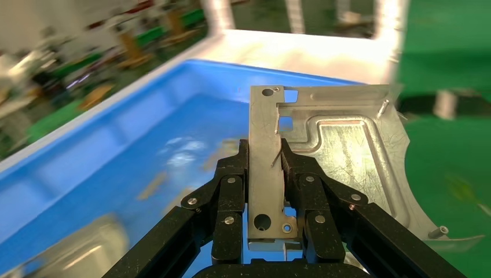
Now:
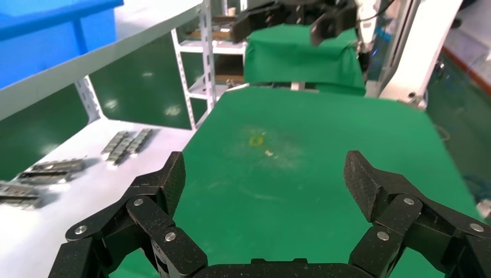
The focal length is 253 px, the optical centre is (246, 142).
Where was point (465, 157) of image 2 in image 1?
out of view
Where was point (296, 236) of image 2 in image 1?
out of view
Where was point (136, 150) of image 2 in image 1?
hidden
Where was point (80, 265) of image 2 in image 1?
on the gripper
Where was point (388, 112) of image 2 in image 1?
out of view
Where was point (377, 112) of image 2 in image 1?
out of view
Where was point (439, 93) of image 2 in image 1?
out of view
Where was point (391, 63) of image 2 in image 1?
out of view
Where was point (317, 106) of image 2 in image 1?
out of view
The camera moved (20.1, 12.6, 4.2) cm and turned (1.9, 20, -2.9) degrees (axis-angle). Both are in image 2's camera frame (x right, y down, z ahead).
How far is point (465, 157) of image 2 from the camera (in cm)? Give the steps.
Match in image 1: out of view, so can't triangulate
Estimated depth ≈ 179.4 cm
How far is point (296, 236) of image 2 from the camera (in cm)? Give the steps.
Match in image 1: out of view, so can't triangulate
Estimated depth ≈ 41.3 cm
